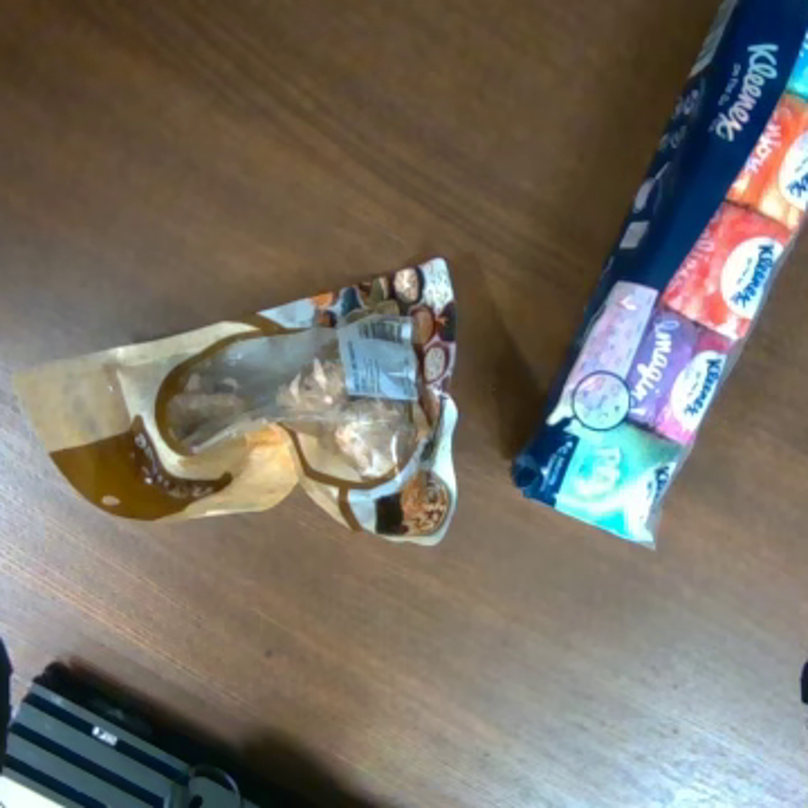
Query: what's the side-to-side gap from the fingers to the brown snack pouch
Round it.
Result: Maybe 8 cm left.
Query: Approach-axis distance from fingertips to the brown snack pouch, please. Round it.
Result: 25 cm from the fingertips.
